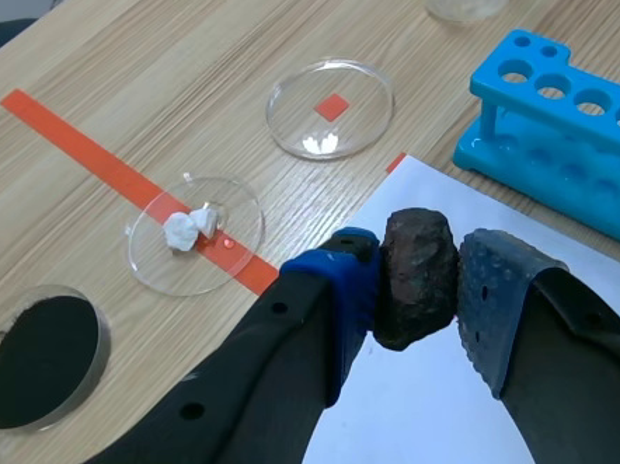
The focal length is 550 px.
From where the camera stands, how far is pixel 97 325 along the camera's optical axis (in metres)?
0.335

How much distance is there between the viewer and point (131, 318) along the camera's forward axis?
1.129ft

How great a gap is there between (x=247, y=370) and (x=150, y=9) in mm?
499

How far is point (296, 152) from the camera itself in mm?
386

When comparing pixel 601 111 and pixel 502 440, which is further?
pixel 601 111

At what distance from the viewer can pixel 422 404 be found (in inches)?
11.00

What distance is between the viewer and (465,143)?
342 mm

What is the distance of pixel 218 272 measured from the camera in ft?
1.142

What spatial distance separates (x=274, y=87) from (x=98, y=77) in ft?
0.511

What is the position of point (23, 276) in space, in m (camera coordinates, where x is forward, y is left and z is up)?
(0.379, 0.189, -0.030)

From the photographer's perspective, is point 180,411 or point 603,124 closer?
point 180,411

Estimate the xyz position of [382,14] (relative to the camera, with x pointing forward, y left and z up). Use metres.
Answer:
(0.447, -0.059, 0.176)

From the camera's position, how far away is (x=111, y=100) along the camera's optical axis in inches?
17.95

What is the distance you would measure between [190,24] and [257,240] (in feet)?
0.777

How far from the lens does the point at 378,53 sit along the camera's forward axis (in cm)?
42.4

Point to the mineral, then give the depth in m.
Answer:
(414, 276), 0.116 m

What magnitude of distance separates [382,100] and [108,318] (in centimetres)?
23.5

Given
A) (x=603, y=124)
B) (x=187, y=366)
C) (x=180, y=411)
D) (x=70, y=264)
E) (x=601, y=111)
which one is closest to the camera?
(x=180, y=411)
